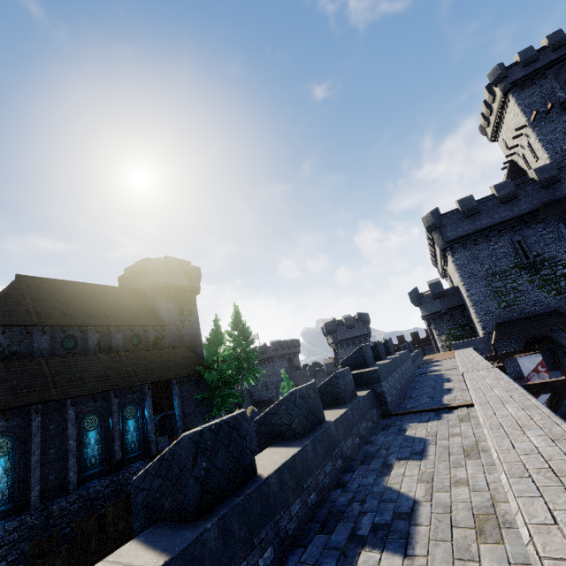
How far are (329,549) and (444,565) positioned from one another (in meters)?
1.51

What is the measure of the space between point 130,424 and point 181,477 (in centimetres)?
2447

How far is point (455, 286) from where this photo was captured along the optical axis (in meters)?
30.9

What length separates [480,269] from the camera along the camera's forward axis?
2634 centimetres

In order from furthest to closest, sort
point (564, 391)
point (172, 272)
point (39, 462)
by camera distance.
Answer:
1. point (172, 272)
2. point (39, 462)
3. point (564, 391)

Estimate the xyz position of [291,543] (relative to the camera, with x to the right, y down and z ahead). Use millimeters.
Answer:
(127, 3940, 4281)

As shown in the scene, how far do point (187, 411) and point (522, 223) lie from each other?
118 feet

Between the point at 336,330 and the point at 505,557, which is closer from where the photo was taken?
the point at 505,557

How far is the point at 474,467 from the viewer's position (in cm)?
529

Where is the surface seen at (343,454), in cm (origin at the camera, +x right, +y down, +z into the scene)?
(144, 407, 673)

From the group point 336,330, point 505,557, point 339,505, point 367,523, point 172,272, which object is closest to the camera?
point 505,557

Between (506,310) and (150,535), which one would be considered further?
(506,310)

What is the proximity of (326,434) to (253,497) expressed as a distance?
2796 mm

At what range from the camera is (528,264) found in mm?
24672

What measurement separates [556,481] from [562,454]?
650mm

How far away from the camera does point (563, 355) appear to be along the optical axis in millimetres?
23391

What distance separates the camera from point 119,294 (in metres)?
31.9

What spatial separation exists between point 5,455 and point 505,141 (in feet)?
190

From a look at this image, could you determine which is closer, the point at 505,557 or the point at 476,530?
the point at 505,557

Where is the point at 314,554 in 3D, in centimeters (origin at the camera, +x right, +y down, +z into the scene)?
(44, 381, 396)

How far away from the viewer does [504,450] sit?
341 centimetres

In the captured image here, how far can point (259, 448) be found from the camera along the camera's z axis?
6.45m

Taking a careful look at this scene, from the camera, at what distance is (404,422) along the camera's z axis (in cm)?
914
